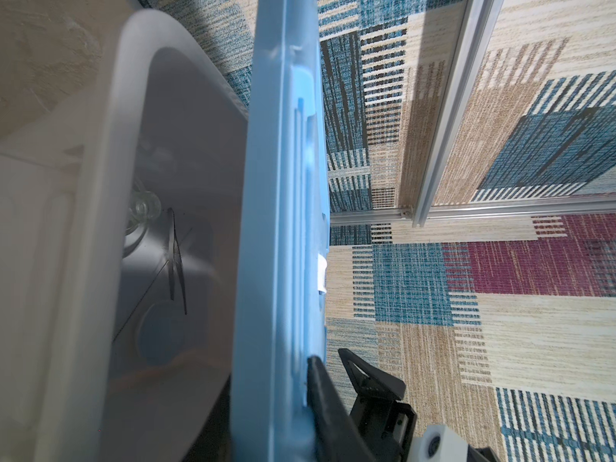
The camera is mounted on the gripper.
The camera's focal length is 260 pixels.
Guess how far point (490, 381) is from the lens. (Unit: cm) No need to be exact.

68 cm

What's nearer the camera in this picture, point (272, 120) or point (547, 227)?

Point (272, 120)

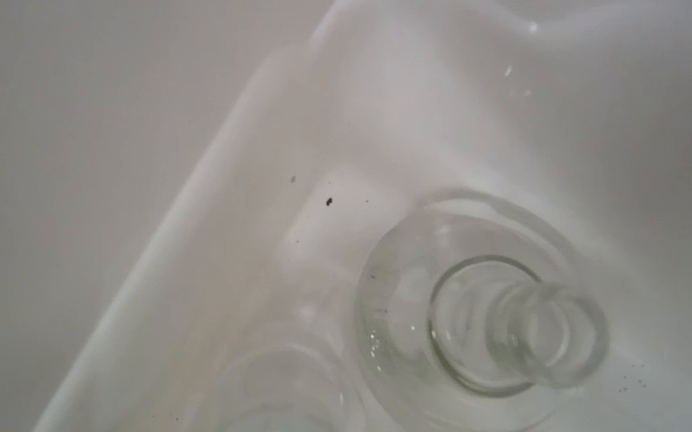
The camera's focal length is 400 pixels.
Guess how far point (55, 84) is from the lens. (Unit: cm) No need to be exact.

17 cm

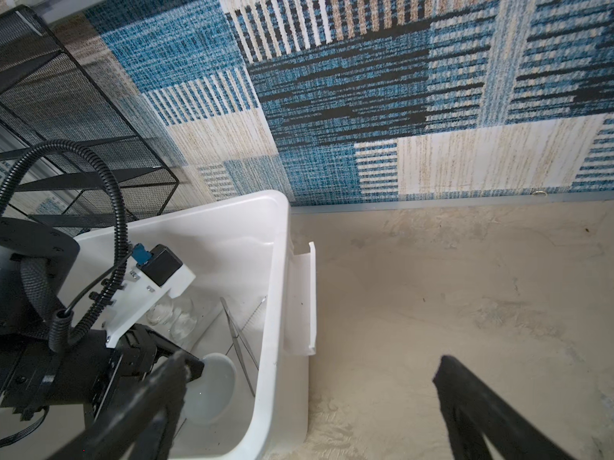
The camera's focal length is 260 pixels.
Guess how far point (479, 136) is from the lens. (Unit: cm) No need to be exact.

38 cm

